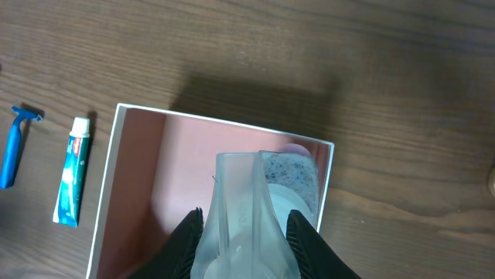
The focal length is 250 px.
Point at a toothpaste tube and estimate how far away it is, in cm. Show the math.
Position in the image: (66, 213)
Edge pixels: (64, 224), (85, 118)
Span in the image = √((85 - 64)² + (224 - 118)²) = 108 px
Physical span ≈ 14.4 cm
Depth = focal length × physical span / span in the image = 250 × 14.4 / 108 = 33.3 cm
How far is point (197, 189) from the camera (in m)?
0.305
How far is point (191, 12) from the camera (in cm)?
31.0
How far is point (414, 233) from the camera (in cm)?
26.5
